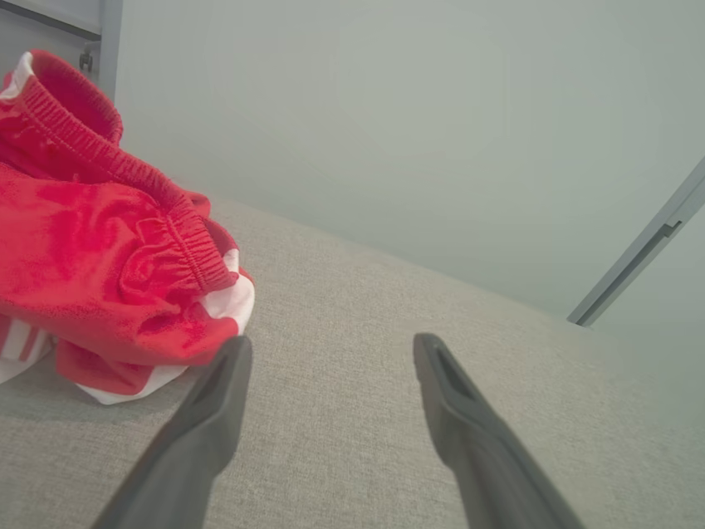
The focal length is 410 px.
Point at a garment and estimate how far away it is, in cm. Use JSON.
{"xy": [9, 242], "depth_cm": 15.9}
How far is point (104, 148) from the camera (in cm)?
21.5
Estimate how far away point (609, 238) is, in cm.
73.8
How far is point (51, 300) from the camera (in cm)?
15.2
